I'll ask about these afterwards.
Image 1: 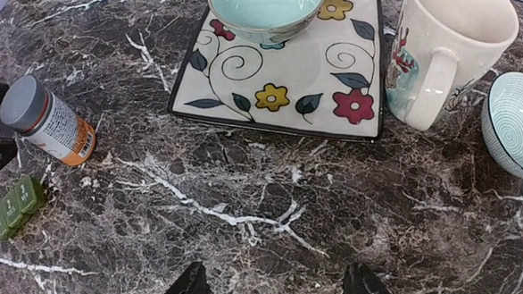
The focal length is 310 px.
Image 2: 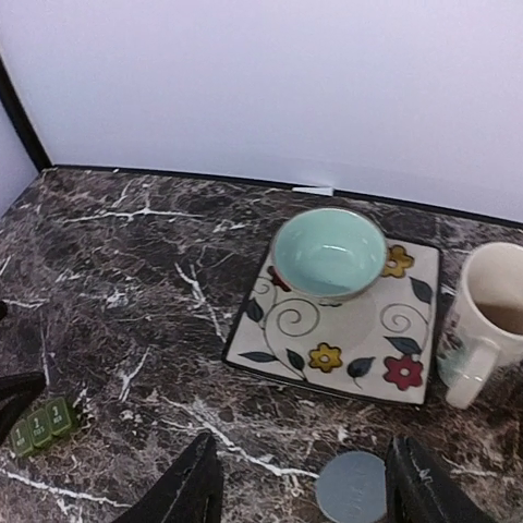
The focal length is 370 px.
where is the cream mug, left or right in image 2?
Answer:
Right.
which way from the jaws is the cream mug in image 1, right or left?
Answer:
Right.
